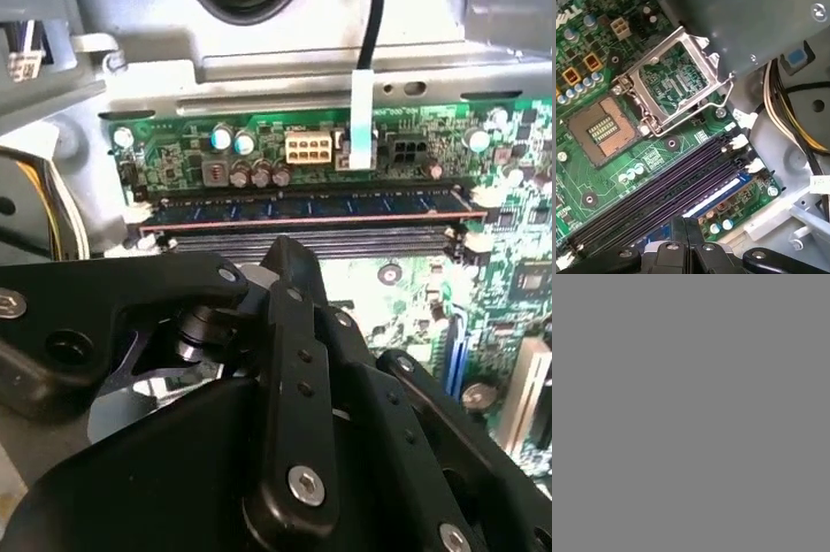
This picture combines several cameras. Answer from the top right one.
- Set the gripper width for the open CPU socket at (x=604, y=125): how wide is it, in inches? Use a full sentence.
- The breadth of the open CPU socket at (x=604, y=125) is about 1.6 inches.
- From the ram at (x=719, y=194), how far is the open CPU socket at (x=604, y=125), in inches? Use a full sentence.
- The Euclidean distance from the ram at (x=719, y=194) to the open CPU socket at (x=604, y=125) measures 3.8 inches.
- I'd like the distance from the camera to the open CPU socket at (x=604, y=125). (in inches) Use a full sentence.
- The depth at the open CPU socket at (x=604, y=125) is 8.6 inches.
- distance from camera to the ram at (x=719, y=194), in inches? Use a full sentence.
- Measured from the camera, the ram at (x=719, y=194) is 7.7 inches away.
